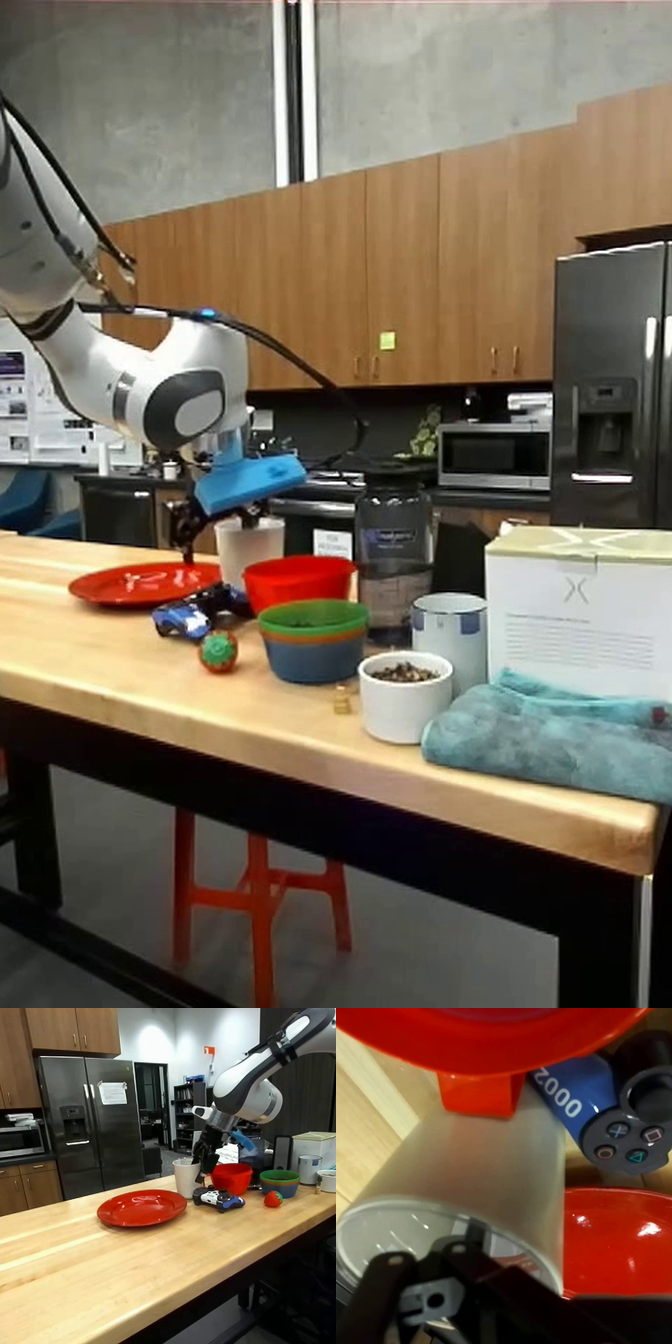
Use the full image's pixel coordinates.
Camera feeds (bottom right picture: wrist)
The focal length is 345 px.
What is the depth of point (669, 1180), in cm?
24.2
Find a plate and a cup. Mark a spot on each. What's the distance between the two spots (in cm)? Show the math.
Plate: pixel (615, 1252), depth ≈ 30.7 cm
Cup: pixel (483, 1163), depth ≈ 13.3 cm
Offset across the image ≈ 12.1 cm
Depth offset = 30.7 - 13.3 = 17.4 cm
Straight-line distance = sqrt(offset across the image^2 + depth offset^2) = sqrt(12.1^2 + 17.4^2) = 21.2 cm
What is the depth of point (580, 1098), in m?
0.164
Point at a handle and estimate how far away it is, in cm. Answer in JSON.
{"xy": [480, 1094], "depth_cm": 14.2}
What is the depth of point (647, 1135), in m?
0.165
